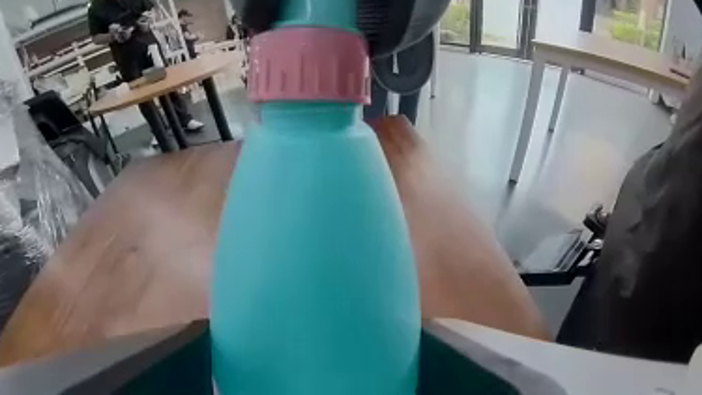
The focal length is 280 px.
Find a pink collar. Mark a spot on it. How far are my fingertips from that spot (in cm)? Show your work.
Where the fingertips would meet: pixel (333, 315), depth ≈ 11.0 cm
Pink collar: pixel (307, 68), depth ≈ 7.3 cm
Forward = object depth − fingertip depth = 7.3 − 11.0 = -3.7 cm
Right of the fingertips ≈ -1.0 cm
Down from the fingertips ≈ -8.5 cm
Total distance = √(forward² + right² + down²) = √((-3.7)² + (-1.0)² + (-8.5)²) = 9.3 cm
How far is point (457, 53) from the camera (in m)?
3.581
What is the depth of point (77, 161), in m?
1.009
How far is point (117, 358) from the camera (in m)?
0.063
